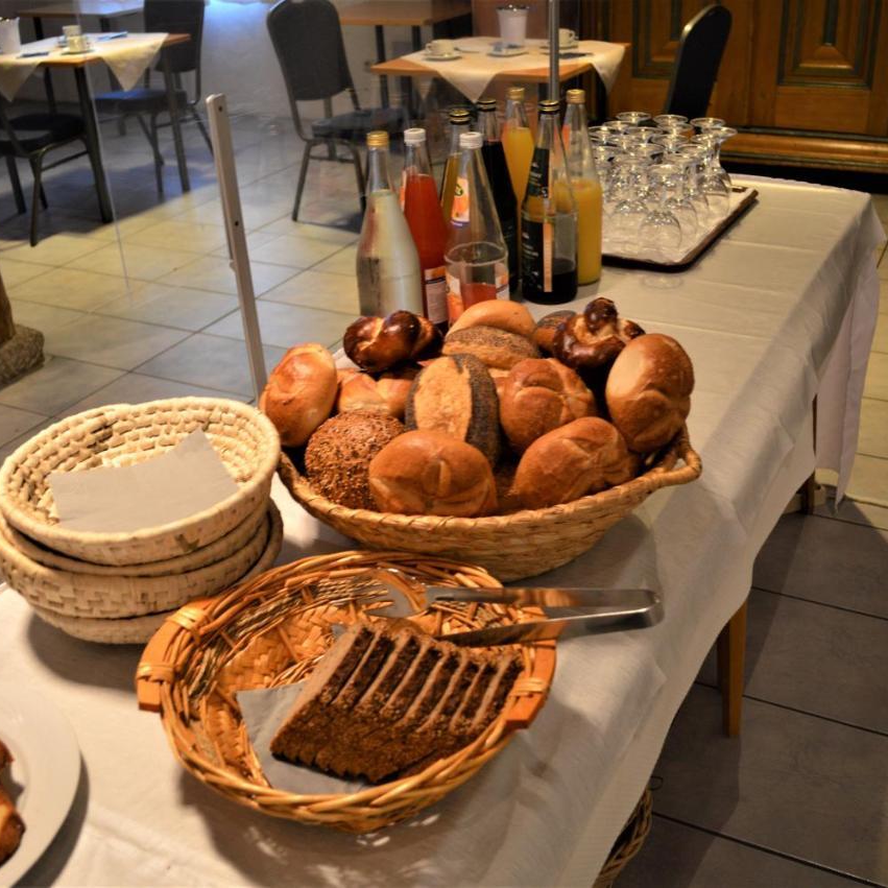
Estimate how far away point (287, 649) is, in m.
0.769
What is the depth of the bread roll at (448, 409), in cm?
95.1
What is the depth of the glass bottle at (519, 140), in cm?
151.7
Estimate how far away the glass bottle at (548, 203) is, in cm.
146.4
